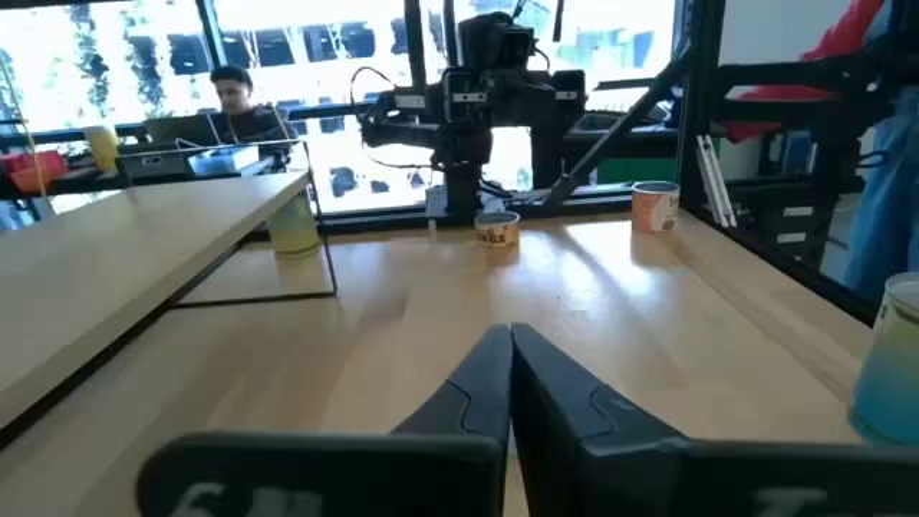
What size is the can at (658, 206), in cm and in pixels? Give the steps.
Real span ≈ 6.1 cm
Opposite edges: (632, 206), (678, 206)
Span in the image = 678 − 632 = 46 px
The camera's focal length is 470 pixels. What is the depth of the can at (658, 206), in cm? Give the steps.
Depth = focal length × real span / span in the image = 470 × 6.1 / 46 = 62.3 cm
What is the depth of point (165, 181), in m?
1.83
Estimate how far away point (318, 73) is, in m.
2.98
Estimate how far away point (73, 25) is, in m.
2.71
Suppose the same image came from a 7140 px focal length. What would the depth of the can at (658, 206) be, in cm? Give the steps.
Depth = focal length × real span / span in the image = 7140 × 6.1 / 46 = 946.8 cm
